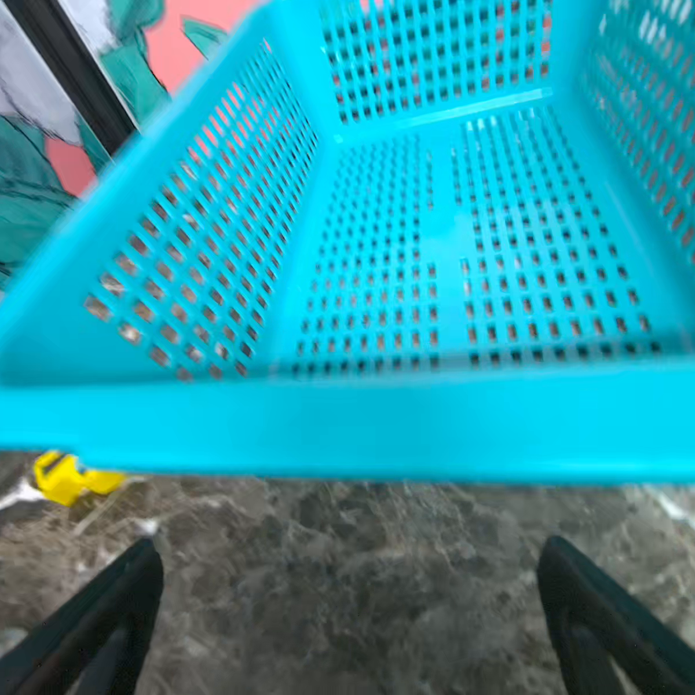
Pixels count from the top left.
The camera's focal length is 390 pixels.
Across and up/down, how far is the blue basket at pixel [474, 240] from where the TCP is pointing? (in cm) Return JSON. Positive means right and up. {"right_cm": 7.4, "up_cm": 3.3}
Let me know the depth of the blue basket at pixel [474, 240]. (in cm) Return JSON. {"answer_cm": 22.6}
